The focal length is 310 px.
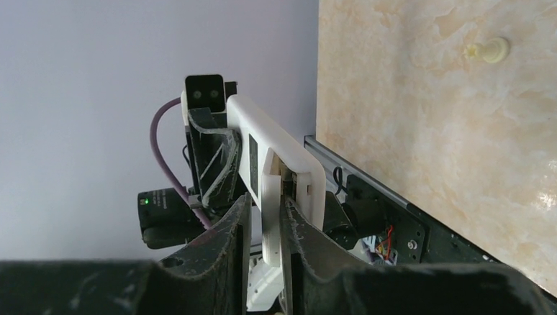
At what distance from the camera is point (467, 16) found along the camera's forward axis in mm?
334

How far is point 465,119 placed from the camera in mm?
357

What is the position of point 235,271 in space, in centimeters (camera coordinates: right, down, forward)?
(-1.4, 3.6, 9.9)

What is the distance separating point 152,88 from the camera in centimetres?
62.1

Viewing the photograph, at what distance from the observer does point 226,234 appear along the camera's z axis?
9.4 cm

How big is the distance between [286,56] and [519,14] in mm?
462

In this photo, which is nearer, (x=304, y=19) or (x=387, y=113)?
(x=387, y=113)

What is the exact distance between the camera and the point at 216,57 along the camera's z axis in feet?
2.108

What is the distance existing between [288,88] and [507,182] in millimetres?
489

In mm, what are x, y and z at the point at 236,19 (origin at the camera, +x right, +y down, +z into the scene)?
(-86, -282, 629)

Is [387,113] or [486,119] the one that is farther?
[387,113]

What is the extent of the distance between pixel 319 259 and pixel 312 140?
26.64 inches

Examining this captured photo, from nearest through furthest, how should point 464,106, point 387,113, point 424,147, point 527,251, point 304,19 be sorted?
point 527,251 < point 464,106 < point 424,147 < point 387,113 < point 304,19

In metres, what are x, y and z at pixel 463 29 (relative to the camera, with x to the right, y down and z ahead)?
(0.204, -0.141, 0.341)

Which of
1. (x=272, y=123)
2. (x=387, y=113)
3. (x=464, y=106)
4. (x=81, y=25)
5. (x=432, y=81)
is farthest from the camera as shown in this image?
(x=81, y=25)

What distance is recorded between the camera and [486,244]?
1.161ft

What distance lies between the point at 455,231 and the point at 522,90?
0.606 feet

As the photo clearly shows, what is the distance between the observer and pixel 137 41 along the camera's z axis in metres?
0.582

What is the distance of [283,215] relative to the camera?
0.121m

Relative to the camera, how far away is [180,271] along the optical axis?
0.208 feet

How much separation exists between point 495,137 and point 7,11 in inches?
28.80

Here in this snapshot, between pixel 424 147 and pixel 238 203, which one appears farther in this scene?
pixel 424 147

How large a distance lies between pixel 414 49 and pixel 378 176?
0.684 feet
